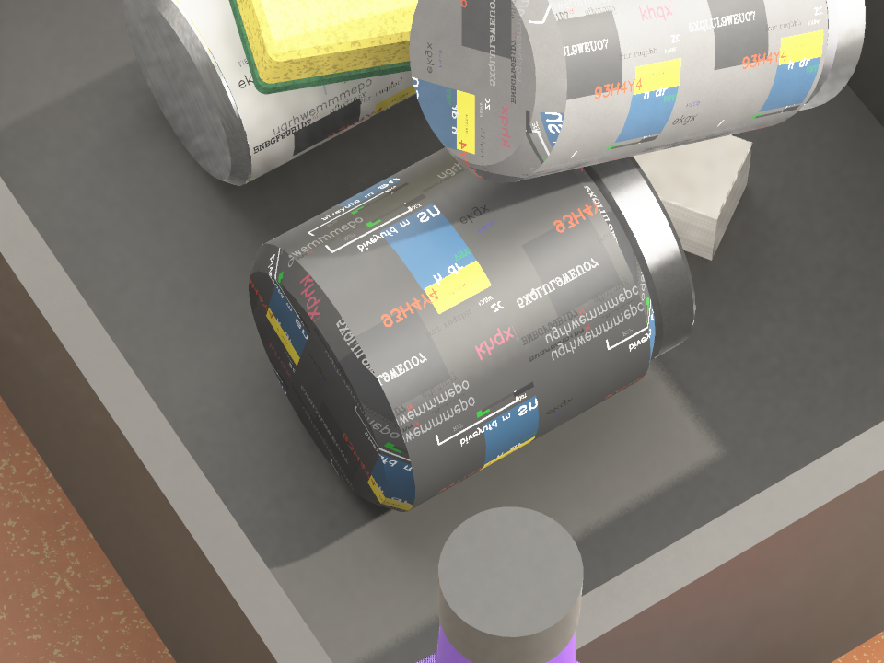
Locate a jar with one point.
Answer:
(466, 316)

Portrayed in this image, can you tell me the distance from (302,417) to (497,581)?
1.151ft

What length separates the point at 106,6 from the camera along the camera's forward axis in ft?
3.82

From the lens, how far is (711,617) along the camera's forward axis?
3.153 ft

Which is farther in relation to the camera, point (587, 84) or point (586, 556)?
point (586, 556)

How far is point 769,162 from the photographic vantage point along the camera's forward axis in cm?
113.6

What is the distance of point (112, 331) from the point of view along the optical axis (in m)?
1.10

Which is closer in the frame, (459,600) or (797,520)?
(459,600)

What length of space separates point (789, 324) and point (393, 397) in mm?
161

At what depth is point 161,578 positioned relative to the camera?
1.01 meters

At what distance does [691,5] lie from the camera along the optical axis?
38.98 inches

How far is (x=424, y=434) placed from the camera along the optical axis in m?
1.01

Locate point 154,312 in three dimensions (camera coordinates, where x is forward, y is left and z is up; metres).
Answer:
(1.107, 0.090, 0.006)

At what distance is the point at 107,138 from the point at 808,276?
22.9 cm

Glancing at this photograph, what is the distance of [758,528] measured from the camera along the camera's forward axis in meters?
0.94

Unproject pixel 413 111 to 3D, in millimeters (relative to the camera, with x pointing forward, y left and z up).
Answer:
(1145, 9, 71)

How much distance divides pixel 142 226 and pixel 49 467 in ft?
0.29

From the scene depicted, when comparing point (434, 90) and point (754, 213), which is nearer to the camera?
point (434, 90)
